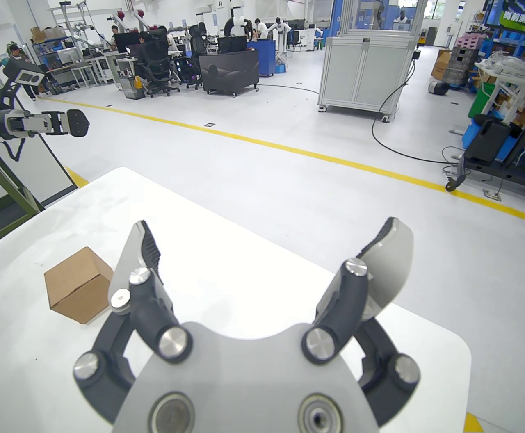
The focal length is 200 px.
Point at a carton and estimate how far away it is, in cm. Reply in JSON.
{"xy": [78, 283], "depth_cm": 29.5}
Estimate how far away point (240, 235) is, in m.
0.452
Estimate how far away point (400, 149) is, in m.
1.905
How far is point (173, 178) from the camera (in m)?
1.671
